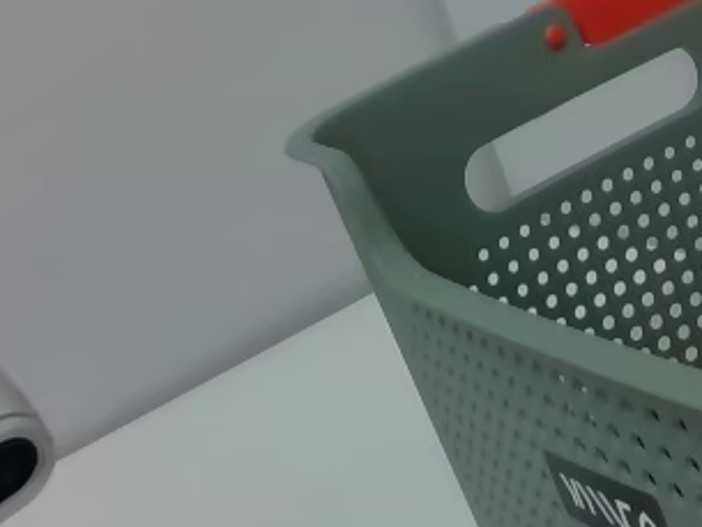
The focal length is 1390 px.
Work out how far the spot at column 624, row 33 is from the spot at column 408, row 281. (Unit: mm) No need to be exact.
184 millimeters

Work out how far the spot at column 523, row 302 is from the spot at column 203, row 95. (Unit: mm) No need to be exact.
379 millimeters

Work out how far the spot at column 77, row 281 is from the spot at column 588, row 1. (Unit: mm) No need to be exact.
430 millimeters

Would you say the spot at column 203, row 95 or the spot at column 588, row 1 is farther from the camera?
the spot at column 203, row 95

